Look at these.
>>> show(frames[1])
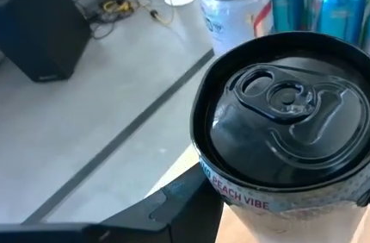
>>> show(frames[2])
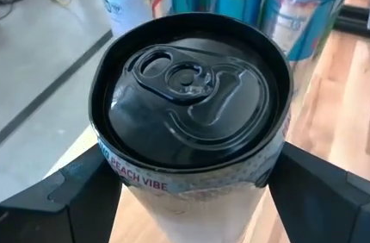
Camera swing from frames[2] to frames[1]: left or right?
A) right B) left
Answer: B)
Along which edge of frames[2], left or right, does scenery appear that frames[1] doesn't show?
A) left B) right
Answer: B)
